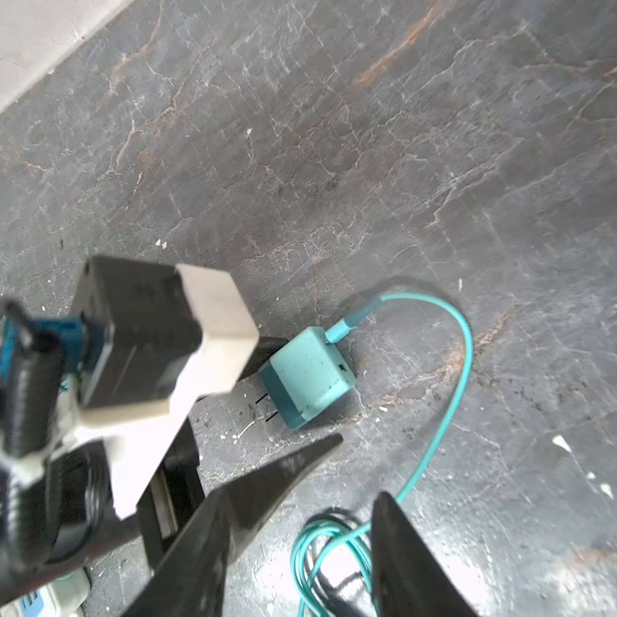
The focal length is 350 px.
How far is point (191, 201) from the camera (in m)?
0.27
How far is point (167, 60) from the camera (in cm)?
28.7
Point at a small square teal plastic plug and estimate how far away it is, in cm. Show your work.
Position in the image: (306, 374)
Endpoints: (272, 399), (339, 352)
Apparent size = sqrt((339 - 272)^2 + (399 - 352)^2) = 82 px
True size: about 5.0 cm
Depth = focal length * true size / apparent size = 350 * 5.0 / 82 = 21.3 cm
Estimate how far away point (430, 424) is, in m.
0.19
